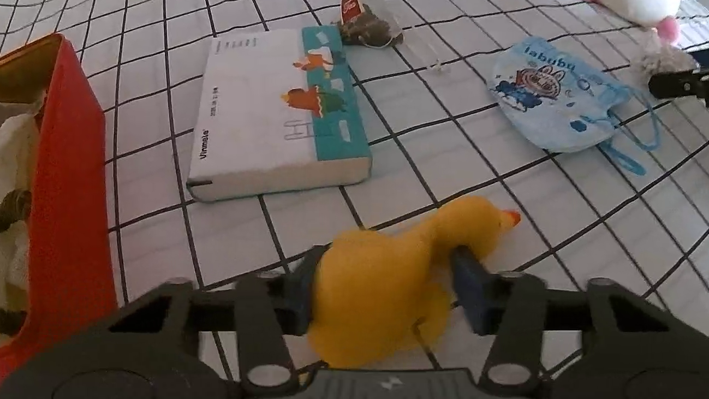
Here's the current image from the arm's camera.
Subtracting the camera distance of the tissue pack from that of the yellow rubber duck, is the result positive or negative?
negative
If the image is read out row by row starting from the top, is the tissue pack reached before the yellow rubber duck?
yes
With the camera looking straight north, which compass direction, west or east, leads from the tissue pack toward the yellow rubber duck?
east
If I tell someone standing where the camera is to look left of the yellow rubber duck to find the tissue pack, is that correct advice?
yes
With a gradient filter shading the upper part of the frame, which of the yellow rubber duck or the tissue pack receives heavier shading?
the tissue pack
